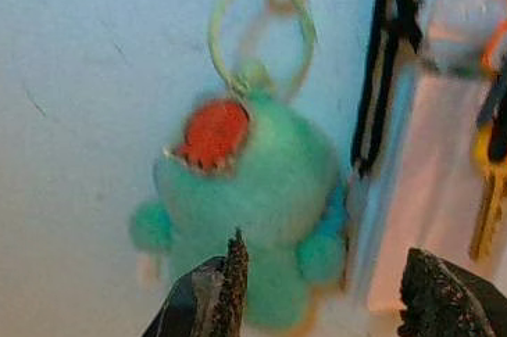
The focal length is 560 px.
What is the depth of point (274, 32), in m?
0.207
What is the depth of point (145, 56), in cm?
22.2
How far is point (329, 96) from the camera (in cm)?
20.9
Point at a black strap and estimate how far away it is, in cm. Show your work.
Pixel: (395, 28)
Edges: (373, 23), (420, 30)
Apparent span = √((420 - 373)² + (30 - 23)²) = 48 px
Physical span ≈ 1.6 cm
Distance from the camera = focal length × physical span / apparent span = 560 × 1.6 / 48 = 18.7 cm
